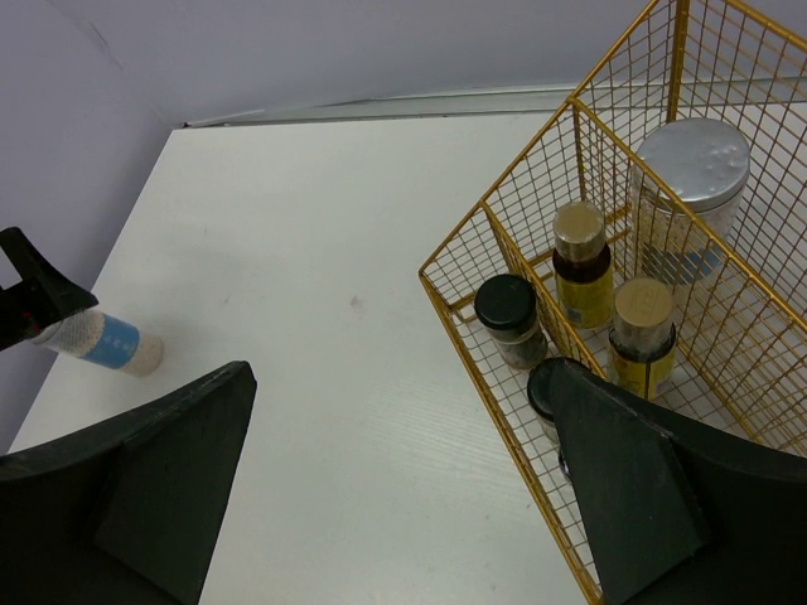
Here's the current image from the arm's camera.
| the silver-lidded jar near column 699, row 156 left-right relation to gripper | right |
| the dark black-capped jar near column 506, row 299 lateral side relative to the gripper | right |
| the gold cap near column 578, row 226 lateral offset from the jaws (m) | 0.102 to the right |
| depth to the silver-lidded jar near column 699, row 156 (m) | 0.272 |
| approach-axis distance from the gripper tips to the gold cap near column 578, row 226 (m) | 0.139 |
| the dark black-capped jar near column 506, row 299 offset from the jaw tips along pointing direction (m) | 0.137 |
